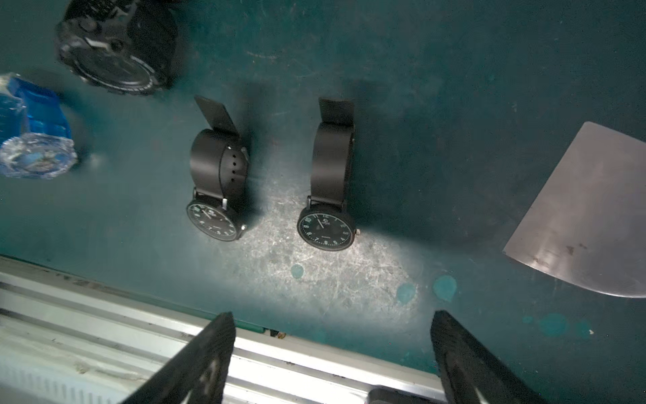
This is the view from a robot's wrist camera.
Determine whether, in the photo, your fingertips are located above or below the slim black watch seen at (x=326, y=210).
below
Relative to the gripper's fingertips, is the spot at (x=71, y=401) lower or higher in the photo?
lower
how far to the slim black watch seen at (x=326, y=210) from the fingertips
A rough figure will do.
7 cm
